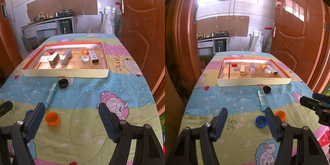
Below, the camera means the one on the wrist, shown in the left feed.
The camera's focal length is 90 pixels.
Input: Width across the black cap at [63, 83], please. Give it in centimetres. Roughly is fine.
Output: I'd say 3 cm.
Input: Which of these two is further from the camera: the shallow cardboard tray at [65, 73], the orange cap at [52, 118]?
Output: The shallow cardboard tray is the farther one.
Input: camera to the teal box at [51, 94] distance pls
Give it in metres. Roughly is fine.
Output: 0.23 m.
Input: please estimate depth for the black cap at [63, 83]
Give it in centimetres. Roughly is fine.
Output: I'd estimate 26 cm.
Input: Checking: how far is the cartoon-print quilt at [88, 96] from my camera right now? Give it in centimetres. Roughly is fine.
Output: Approximately 22 cm.
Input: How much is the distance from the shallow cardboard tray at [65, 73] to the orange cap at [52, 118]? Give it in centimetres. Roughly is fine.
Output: Roughly 14 cm in a straight line.
